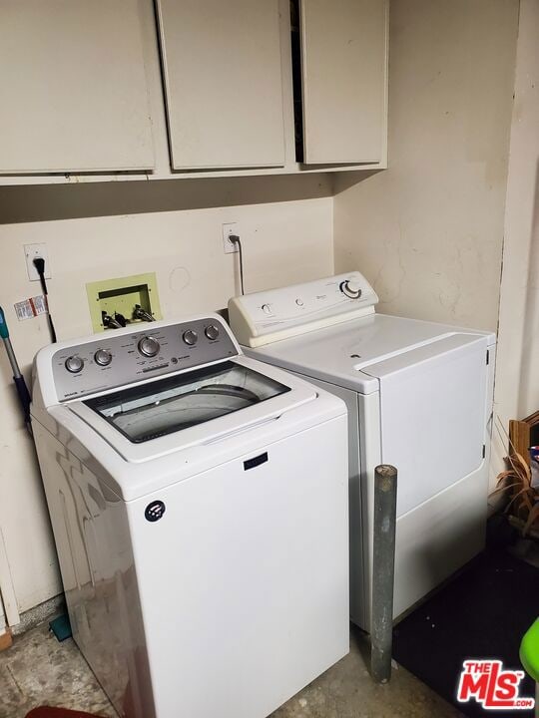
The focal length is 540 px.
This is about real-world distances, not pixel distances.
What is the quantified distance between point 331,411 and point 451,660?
2.97 ft

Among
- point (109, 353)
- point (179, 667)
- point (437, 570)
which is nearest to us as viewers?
point (179, 667)

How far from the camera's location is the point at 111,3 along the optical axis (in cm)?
131

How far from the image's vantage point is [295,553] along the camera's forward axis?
140 centimetres

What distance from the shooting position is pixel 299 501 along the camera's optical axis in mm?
1365

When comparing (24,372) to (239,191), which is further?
(239,191)

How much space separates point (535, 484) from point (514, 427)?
22 cm

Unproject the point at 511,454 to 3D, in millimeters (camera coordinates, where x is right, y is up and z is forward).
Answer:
(960, -378, 2141)

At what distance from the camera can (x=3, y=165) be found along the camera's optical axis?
1.25 m

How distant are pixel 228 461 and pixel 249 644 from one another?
0.52 meters

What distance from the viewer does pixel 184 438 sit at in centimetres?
122

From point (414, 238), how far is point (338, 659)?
1482mm

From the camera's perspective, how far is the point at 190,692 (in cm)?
127

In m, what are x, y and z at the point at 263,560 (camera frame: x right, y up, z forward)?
(-0.02, -0.50, 1.33)

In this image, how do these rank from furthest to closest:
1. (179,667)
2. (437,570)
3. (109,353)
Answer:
(437,570) > (109,353) > (179,667)

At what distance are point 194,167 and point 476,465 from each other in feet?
4.48

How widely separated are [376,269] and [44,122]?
1398mm

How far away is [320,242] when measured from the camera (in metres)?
2.37

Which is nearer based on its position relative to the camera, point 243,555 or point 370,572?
point 243,555

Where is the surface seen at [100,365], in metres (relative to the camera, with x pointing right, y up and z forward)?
(-0.48, -0.02, 1.52)

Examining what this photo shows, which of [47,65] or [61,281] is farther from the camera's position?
[61,281]

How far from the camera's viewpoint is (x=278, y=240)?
2.21m

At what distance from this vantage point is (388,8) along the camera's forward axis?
1.91 m
